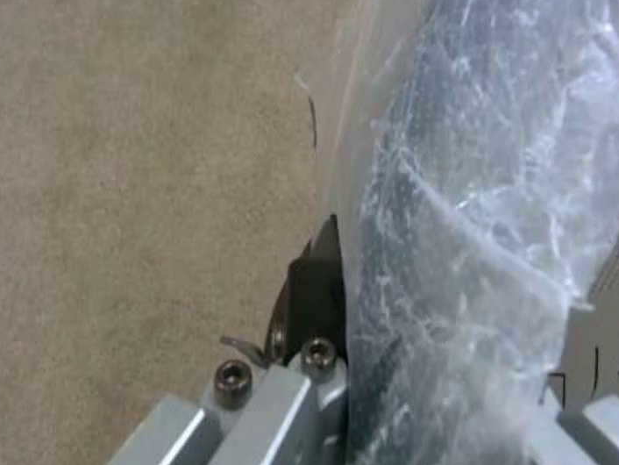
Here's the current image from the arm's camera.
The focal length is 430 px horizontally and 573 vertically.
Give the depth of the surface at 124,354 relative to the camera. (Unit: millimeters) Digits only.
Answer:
406
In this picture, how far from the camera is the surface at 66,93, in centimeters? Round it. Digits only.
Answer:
49
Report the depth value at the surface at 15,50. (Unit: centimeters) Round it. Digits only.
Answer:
51
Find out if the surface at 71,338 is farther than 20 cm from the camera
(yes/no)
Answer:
yes
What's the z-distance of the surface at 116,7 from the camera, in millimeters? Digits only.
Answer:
537
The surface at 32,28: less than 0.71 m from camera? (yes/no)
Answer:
yes
